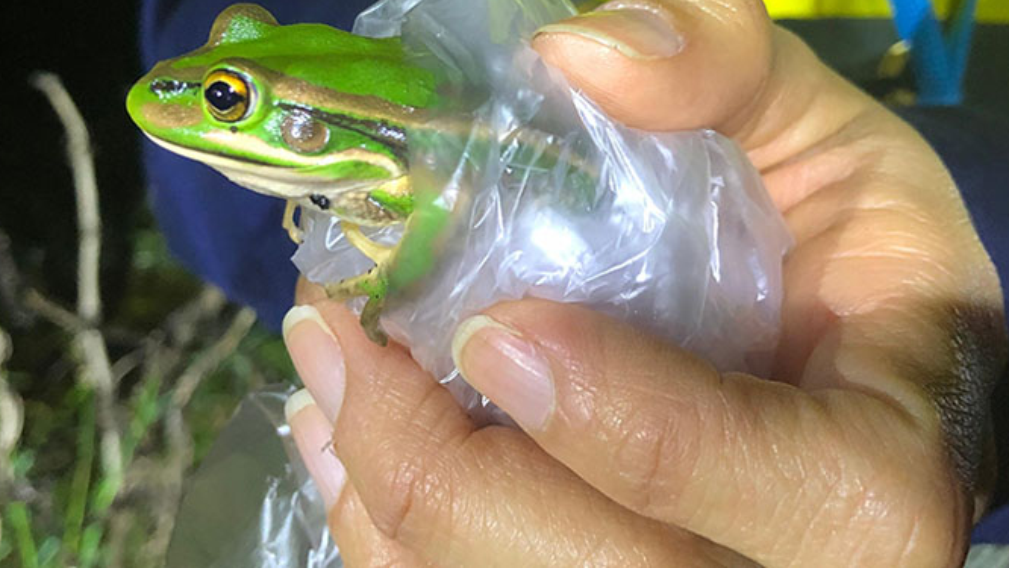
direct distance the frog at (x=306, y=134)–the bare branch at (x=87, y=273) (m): 0.134
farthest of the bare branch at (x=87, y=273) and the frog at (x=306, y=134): bare branch
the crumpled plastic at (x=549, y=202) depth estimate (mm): 151
